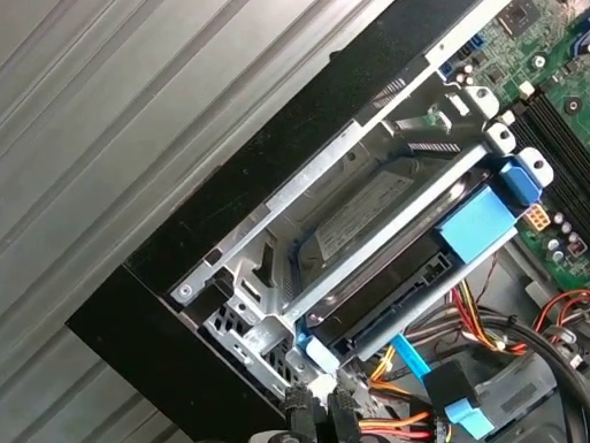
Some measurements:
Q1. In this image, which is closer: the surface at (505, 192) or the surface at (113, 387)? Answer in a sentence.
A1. The closer one is the surface at (505, 192).

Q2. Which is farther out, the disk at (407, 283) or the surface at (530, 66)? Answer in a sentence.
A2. The surface at (530, 66) is farther.

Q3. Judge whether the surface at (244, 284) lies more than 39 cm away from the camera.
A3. nope

